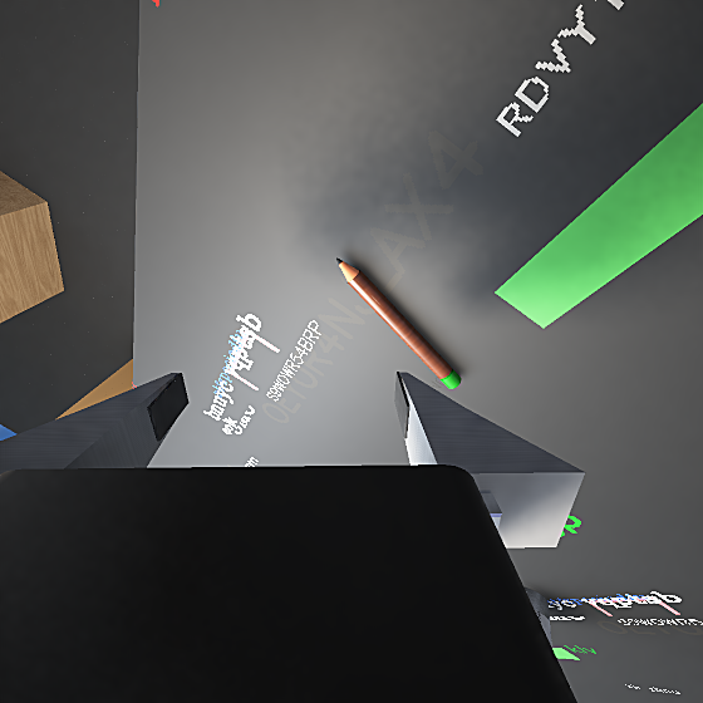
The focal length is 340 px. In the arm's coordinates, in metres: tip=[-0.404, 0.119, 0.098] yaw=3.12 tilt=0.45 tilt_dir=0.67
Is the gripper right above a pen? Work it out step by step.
Pen: pixel (399, 324)
Going straight down, the gripper lands at: (350, 298)
Error right in the picture ≈ 0.028 m
Error up in the picture ≈ -0.003 m
Picture right, in the arm's axes = (cos(yaw), sin(yaw)) = (cos(3.12), sin(3.12)) = (-1.000, 0.022)
Picture up, in the arm's axes = (-sin(yaw), cos(yaw)) = (-0.022, -1.000)
Move = error right · picture right + error up · picture up = 0.028 · (-1.000, 0.022) + (-0.003) · (-0.022, -1.000) = (-0.028, 0.004) m
Target = tip + move = (-0.404, 0.119) + (-0.028, 0.004) = (-0.432, 0.123) m
Distance to move = √((-0.028)² + 0.004²) = 0.028 m
Lined up (within 0.02 m)? 0.028 ≥ 0.02, so no
